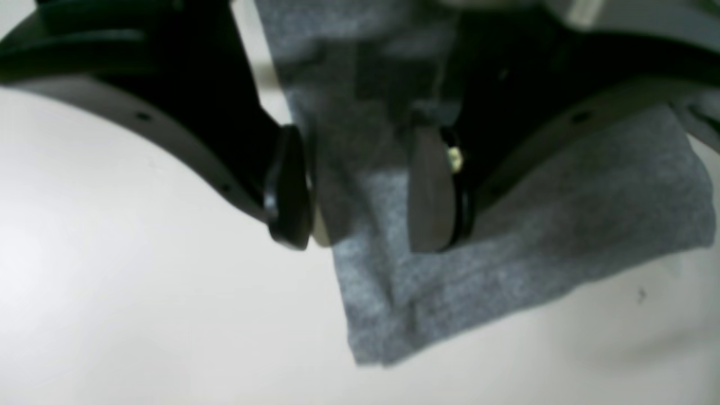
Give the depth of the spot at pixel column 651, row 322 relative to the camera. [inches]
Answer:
6
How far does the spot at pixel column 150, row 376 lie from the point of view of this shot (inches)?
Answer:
4
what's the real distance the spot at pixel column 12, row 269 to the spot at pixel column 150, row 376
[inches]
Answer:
2
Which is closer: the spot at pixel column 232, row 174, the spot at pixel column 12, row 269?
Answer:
spot at pixel column 232, row 174
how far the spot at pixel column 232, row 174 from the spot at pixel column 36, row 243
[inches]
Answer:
3
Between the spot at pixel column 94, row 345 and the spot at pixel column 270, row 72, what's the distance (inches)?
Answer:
4
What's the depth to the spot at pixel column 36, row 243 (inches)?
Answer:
4
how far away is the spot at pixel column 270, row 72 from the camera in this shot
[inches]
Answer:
5
